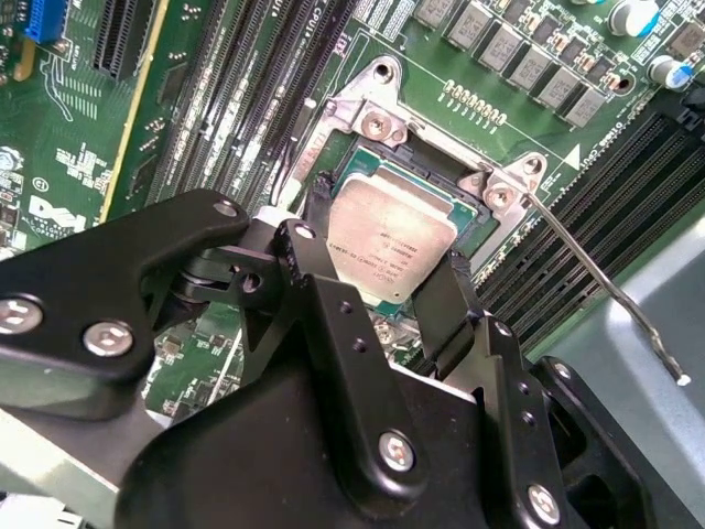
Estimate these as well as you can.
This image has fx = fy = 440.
what is distance between the cpu at (397, 231) and the spot at (223, 259)
=> 0.061 meters
Please tell me the depth of the spot at (519, 85) as seen from the camera.
=> 0.120 meters
Is the spot at (402, 15) less than 0.2 meters out from the lens? Yes or no?
=> yes
